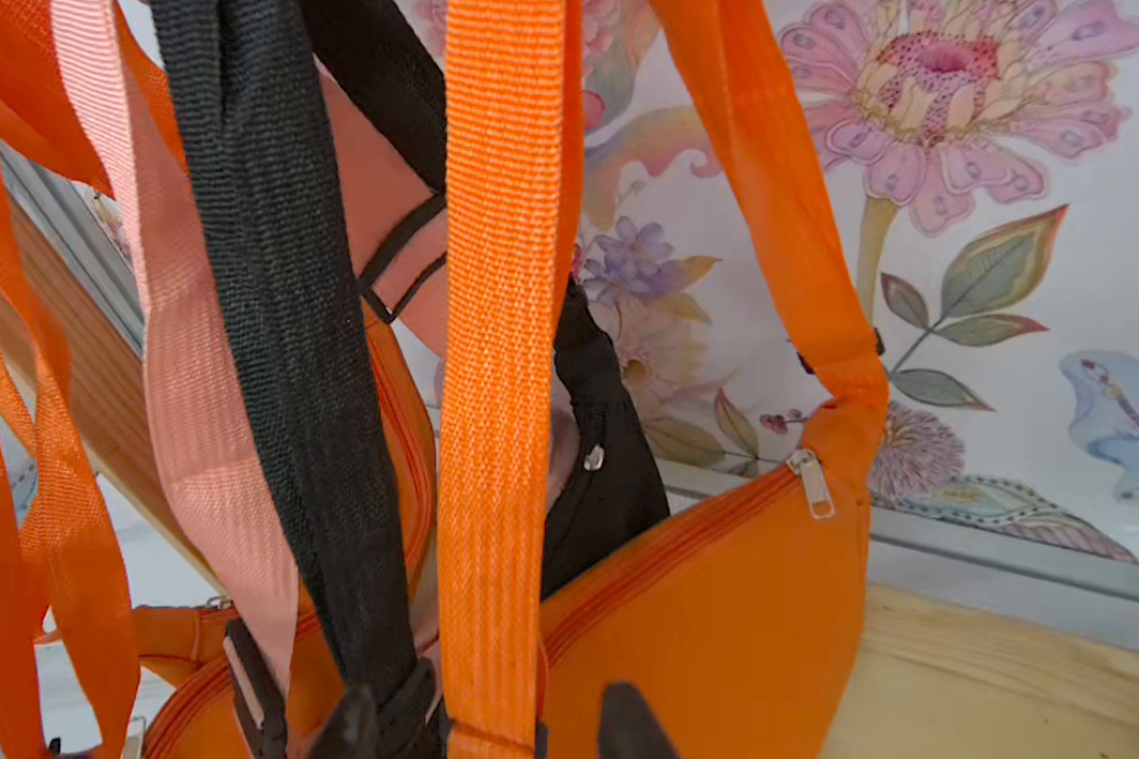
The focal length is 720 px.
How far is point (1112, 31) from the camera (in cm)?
30.6
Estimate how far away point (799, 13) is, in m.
0.351
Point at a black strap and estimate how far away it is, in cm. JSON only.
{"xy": [233, 42], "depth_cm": 14.5}
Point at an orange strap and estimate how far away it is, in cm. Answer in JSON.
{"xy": [512, 171], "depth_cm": 12.7}
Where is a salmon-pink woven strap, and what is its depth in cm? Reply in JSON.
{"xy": [212, 479], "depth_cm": 21.3}
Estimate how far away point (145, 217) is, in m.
0.167
